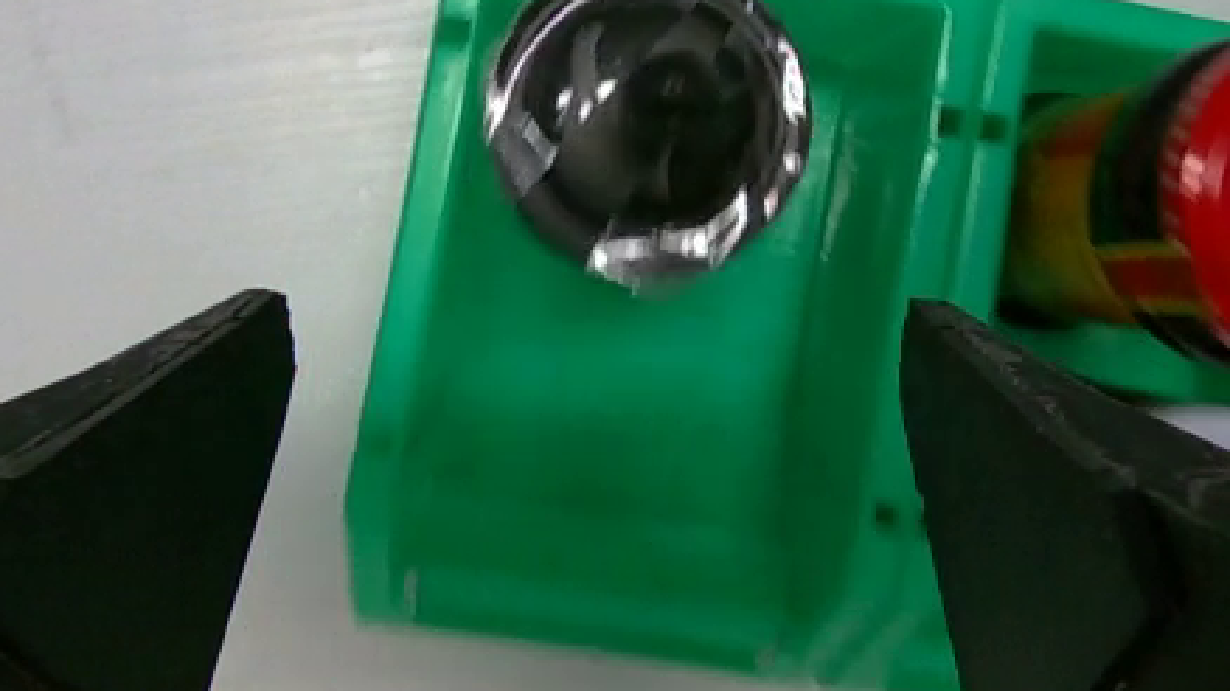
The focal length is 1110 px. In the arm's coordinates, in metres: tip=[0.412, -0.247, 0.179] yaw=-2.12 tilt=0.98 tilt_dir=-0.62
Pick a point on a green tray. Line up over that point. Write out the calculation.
Green tray: at (599, 464)
Going straight down, the gripper lands at: (554, 305)
Offset right in the image ≈ 0.013 m
Offset up in the image ≈ -0.045 m
Image right, in the arm's axes = (cos(yaw), sin(yaw)) = (cos(-2.12), sin(-2.12)) = (-0.522, -0.853)
Image up, in the arm's axes = (-sin(yaw), cos(yaw)) = (0.853, -0.522)
Move = offset right × image right + offset up × image up = 0.013 × (-0.522, -0.853) + (-0.045) × (0.853, -0.522) = (-0.045, 0.012) m
New position = tip + move = (0.412, -0.247) + (-0.045, 0.012) = (0.367, -0.235) m
Length of the move = √((-0.045)² + 0.012²) = 0.047 m
Lined up already (within 0.02 m)? 0.047 ≥ 0.02, so no
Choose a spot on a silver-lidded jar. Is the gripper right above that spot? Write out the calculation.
Silver-lidded jar: at (647, 119)
Going straight down, the gripper lands at: (554, 305)
Offset right in the image ≈ 0.014 m
Offset up in the image ≈ 0.035 m
Image right, in the arm's axes = (cos(yaw), sin(yaw)) = (cos(-2.12), sin(-2.12)) = (-0.522, -0.853)
Image up, in the arm's axes = (-sin(yaw), cos(yaw)) = (0.853, -0.522)
Move = offset right × image right + offset up × image up = 0.014 × (-0.522, -0.853) + 0.035 × (0.853, -0.522) = (0.023, -0.030) m
New position = tip + move = (0.412, -0.247) + (0.023, -0.030) = (0.435, -0.277) m
Length of the move = √(0.023² + (-0.030)²) = 0.038 m
Lined up (within 0.02 m)? 0.038 ≥ 0.02, so no
